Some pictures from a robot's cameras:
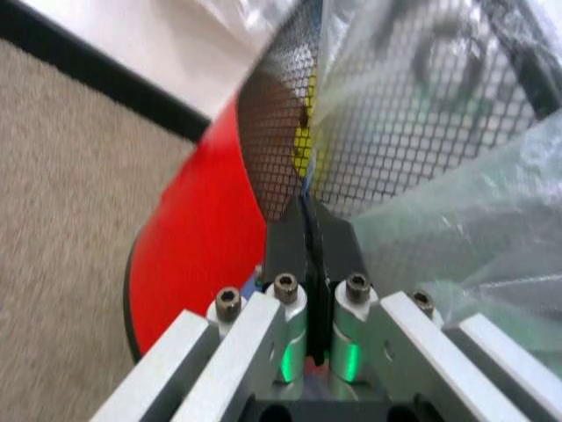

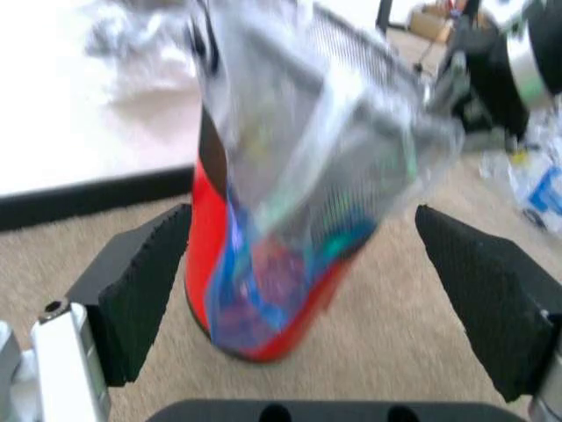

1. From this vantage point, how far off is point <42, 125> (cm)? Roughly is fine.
42 centimetres.
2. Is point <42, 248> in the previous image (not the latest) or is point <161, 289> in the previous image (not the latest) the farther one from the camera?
Point <42, 248> in the previous image (not the latest).
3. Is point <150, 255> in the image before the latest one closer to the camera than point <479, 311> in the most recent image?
No.
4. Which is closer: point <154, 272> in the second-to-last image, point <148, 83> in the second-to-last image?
Point <154, 272> in the second-to-last image.
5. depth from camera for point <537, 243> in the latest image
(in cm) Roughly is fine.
74 centimetres.
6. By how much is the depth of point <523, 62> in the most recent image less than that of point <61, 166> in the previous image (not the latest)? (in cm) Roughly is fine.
15 centimetres.
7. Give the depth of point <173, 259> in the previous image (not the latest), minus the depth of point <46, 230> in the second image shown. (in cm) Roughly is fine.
-29 centimetres.
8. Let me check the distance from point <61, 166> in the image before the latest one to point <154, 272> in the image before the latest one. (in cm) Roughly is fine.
26 centimetres.
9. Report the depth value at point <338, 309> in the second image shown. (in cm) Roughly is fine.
50 centimetres.
